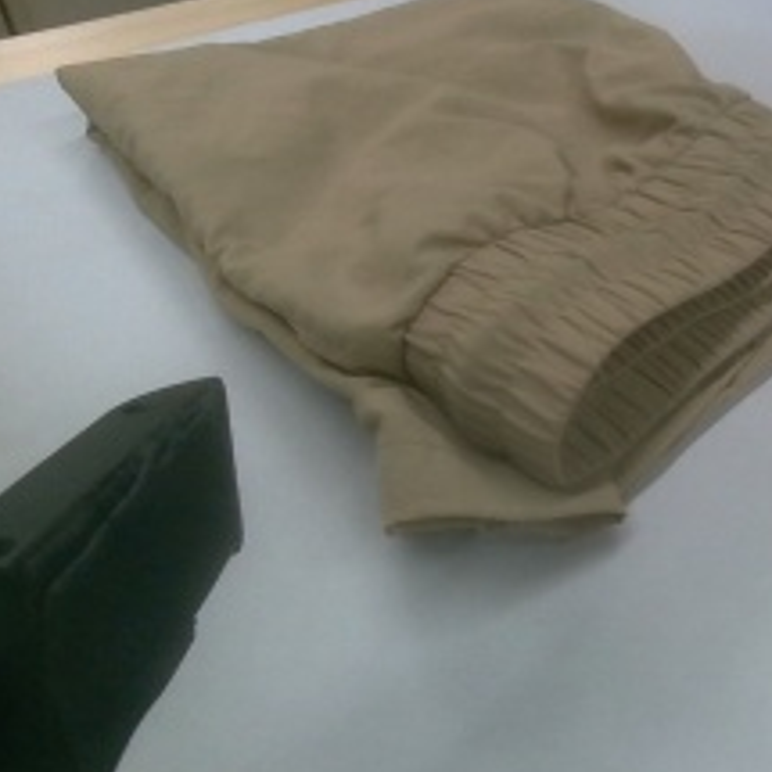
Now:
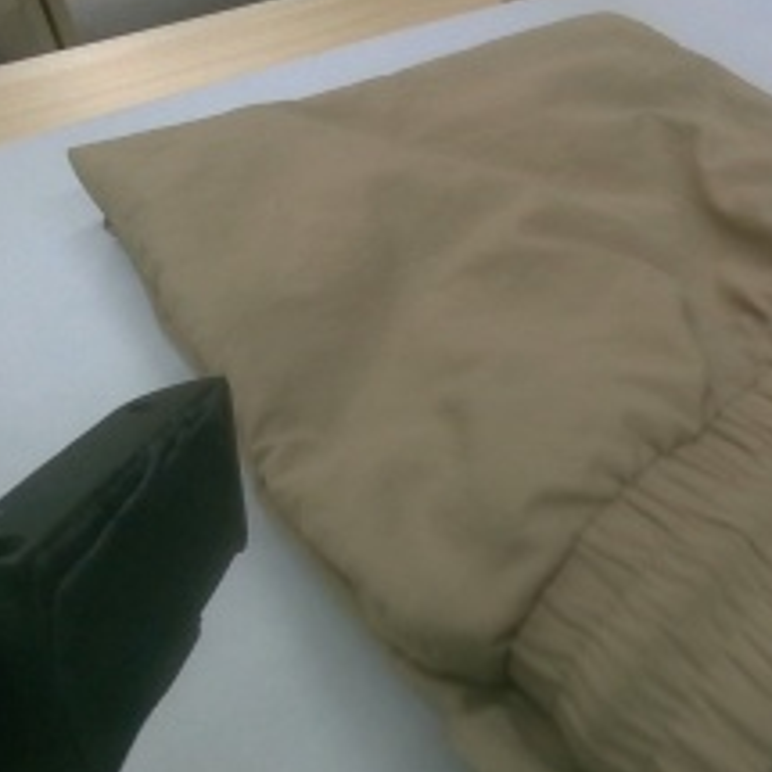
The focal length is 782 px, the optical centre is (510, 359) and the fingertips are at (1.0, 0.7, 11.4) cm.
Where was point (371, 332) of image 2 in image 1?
[310, 185]
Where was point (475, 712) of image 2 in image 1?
[378, 387]
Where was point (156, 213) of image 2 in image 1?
[132, 102]
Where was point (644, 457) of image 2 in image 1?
[513, 224]
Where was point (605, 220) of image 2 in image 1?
[504, 109]
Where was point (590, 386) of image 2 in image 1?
[475, 186]
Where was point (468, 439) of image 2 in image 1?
[380, 227]
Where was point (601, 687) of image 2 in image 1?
[469, 346]
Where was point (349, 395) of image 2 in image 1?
[290, 220]
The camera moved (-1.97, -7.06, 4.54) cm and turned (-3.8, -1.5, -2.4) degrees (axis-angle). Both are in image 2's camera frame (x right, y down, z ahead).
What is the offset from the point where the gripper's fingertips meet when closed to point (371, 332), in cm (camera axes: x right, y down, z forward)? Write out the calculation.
In image 1: (310, 185)
Lens distortion: small
With the camera's turn undone = (310, 185) rotated by (3.8, 1.5, 2.4) degrees = (337, 123)
Disparity in y = 123 - 332 = -209 px
Pixels from centre = 123 - 359 = -236 px
Depth = (focal length · move down - pixels from centre · move ahead) / disparity = (782 · (-7.06) - (-236) · 4.54) / (-209) = (-5520.92 - (-1071.44)) / (-209) = -4449.48 / (-209) = 21.3 cm
Right of the camera = (x - centre x) · depth / focal length = (371 - 510) · 21.3 / 782 = -3.8 cm
Down from the camera = (y - centre y) · depth / focal length = (332 - 359) · 21.3 / 782 = -0.7 cm
From the fingertips = (right, down, depth) - fingertips = (-3.8, -0.7, 21.3) - (1.0, 0.7, 11.4) = (-4.8, -1.4, 9.9) cm
Between the fingers? no
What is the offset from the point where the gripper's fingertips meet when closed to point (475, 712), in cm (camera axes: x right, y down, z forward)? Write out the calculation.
In image 1: (378, 387)
Lens distortion: small
With the camera's turn undone = (378, 387) rotated by (3.8, 1.5, 2.4) degrees = (399, 330)
Disparity in y = 330 - 712 = -382 px
Pixels from centre = 330 - 359 = -29 px
Depth = (focal length · move down - pixels from centre · move ahead) / disparity = (782 · (-7.06) - (-29) · 4.54) / (-382) = (-5520.92 - (-131.66)) / (-382) = -5389.26 / (-382) = 14.1 cm
Right of the camera = (x - centre x) · depth / focal length = (475 - 510) · 14.1 / 782 = -0.6 cm
Down from the camera = (y - centre y) · depth / focal length = (712 - 359) · 14.1 / 782 = 6.4 cm
From the fingertips = (right, down, depth) - fingertips = (-0.6, 6.4, 14.1) - (1.0, 0.7, 11.4) = (-1.6, 5.7, 2.7) cm
Between the fingers? no
